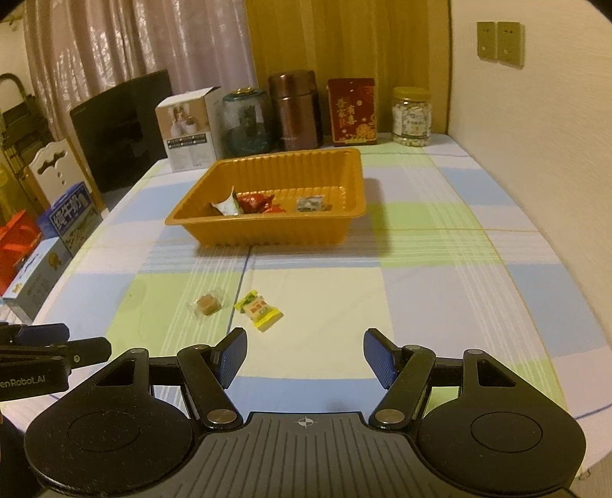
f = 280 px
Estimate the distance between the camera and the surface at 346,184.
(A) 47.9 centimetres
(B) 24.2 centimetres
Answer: A
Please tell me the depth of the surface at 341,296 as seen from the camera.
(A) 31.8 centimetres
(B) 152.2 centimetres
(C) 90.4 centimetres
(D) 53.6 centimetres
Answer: A
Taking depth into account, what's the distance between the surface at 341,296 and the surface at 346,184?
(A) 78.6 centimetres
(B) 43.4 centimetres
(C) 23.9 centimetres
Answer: C
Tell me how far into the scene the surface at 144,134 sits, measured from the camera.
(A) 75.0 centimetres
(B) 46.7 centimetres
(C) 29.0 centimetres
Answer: A
